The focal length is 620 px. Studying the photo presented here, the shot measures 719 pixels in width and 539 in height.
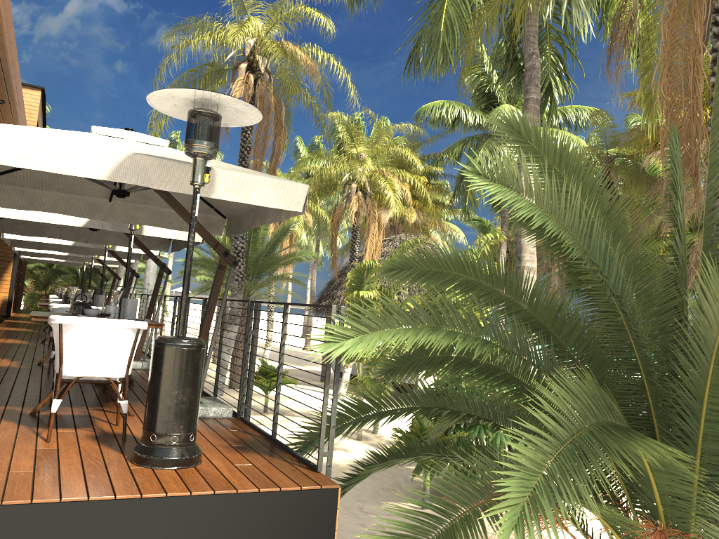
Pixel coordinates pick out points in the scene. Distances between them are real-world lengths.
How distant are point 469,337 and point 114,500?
215 centimetres

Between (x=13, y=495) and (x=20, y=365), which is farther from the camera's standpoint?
(x=20, y=365)

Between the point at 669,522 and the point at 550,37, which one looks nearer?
the point at 669,522

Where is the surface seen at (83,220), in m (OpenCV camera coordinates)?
(-3.11, -0.42, 7.03)

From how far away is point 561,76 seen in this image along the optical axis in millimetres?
13563

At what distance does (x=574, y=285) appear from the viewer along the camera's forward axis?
517 cm

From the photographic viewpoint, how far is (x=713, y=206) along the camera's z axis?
3.96 meters

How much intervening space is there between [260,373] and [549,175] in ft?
42.4

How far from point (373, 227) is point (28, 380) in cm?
1527

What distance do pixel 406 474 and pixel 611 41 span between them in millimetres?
7793

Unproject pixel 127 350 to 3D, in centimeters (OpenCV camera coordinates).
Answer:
(-153, 61, 411)

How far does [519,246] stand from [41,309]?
26.7m

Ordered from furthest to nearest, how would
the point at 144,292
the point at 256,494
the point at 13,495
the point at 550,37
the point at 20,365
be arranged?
the point at 144,292 > the point at 550,37 > the point at 20,365 > the point at 256,494 > the point at 13,495

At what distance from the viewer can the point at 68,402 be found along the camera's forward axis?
208 inches

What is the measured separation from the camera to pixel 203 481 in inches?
130

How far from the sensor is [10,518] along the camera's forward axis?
275 centimetres

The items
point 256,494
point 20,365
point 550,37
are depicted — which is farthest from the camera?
point 550,37

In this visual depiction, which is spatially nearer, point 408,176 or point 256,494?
point 256,494

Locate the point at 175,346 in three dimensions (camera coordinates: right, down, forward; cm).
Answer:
(-105, 51, 357)

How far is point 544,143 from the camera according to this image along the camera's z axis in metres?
4.58

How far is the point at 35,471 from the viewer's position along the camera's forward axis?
321cm

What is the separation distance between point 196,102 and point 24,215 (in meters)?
3.93

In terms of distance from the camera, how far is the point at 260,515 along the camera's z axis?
325 cm
